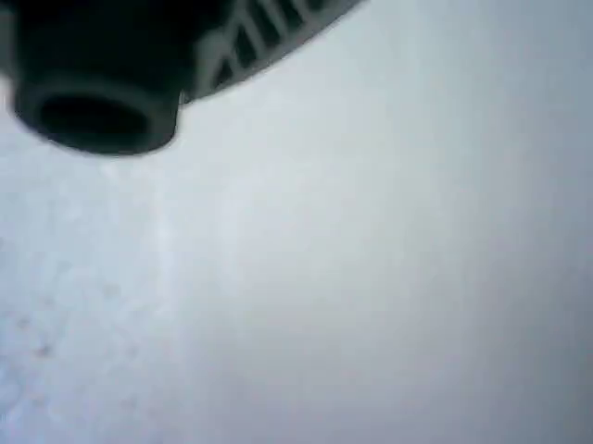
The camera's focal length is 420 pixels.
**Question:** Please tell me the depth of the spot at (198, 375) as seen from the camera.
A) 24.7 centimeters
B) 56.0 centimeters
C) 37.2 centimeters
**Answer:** A

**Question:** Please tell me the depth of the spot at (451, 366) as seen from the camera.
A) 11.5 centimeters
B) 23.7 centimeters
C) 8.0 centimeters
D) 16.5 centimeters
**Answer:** B

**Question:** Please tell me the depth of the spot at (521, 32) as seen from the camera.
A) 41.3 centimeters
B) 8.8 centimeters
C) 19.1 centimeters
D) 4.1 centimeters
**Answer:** C

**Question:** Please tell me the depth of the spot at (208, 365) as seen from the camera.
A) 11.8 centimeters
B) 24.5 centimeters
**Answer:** B

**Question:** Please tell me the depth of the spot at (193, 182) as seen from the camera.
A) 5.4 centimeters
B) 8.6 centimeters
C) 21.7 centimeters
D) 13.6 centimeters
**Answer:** C

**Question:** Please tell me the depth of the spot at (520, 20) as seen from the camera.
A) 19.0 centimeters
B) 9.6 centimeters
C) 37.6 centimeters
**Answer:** A

